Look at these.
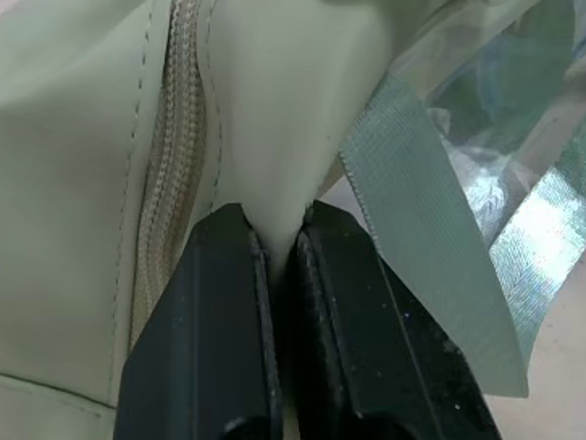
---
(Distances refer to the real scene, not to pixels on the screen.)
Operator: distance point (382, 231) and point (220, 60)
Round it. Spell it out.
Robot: Four centimetres
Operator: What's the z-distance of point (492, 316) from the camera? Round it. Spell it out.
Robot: Fourteen centimetres
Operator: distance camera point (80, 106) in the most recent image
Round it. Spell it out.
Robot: Ten centimetres
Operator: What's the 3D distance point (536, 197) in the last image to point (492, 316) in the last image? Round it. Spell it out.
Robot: Seven centimetres
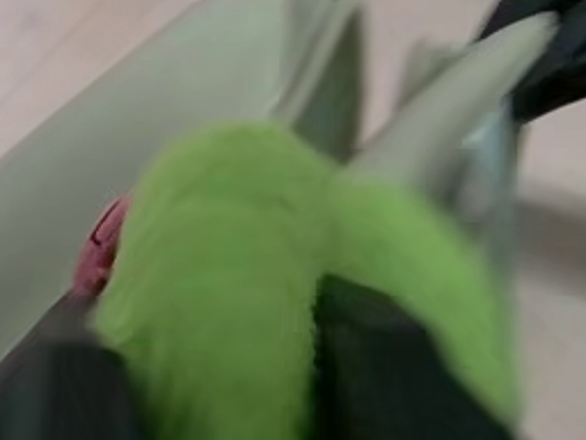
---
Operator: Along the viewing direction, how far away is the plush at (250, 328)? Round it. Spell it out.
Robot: Eight centimetres
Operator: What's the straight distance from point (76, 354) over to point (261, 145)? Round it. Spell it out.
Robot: Three centimetres
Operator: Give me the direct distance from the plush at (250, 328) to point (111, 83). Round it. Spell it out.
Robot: Ten centimetres
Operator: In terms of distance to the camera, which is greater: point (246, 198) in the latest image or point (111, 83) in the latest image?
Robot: Point (111, 83) in the latest image
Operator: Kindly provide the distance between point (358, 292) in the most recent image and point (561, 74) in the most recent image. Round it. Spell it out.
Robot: Sixteen centimetres
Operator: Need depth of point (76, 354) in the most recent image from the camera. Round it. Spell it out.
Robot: Seven centimetres
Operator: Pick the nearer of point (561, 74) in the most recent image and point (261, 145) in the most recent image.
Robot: Point (261, 145) in the most recent image
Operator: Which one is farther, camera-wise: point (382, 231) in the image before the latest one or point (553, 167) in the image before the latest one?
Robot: Point (553, 167) in the image before the latest one
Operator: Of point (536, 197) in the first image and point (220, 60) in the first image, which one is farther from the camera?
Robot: Point (536, 197) in the first image
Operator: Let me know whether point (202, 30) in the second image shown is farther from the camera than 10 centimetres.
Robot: Yep
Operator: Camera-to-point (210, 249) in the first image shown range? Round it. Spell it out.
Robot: Eight centimetres
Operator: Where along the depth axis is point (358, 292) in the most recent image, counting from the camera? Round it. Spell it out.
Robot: Nine centimetres
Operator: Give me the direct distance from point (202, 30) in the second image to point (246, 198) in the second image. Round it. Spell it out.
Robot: Eleven centimetres
